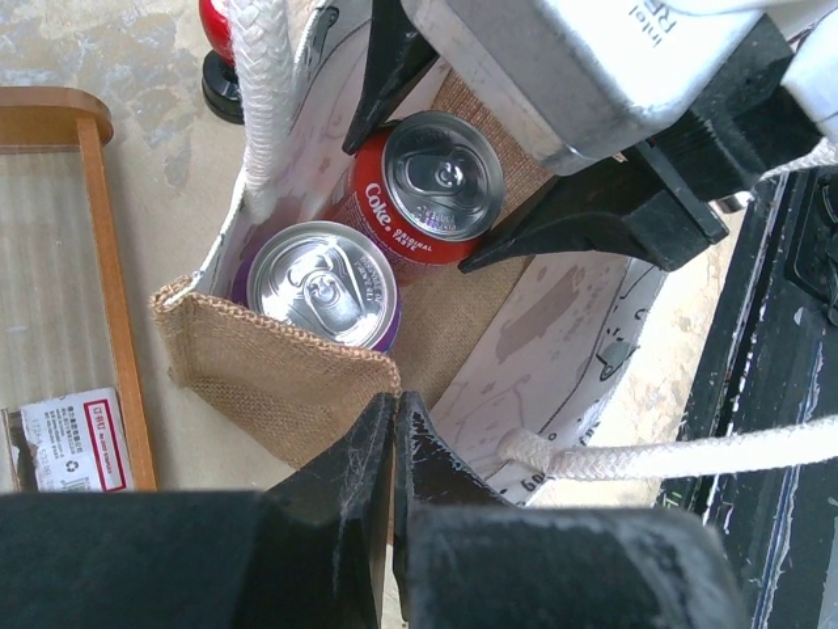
The lateral correction needed for the canvas bag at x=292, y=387 is to the left.
The white barcode sticker lies to the gripper's left.
The straight-line distance between the gripper tips and the can at x=420, y=190 is 9 cm.
Seen from the camera, the canvas bag lies at a depth of 19 cm.
Projected onto the approach axis, the distance from the fingertips to the white barcode sticker comes to 4 cm.
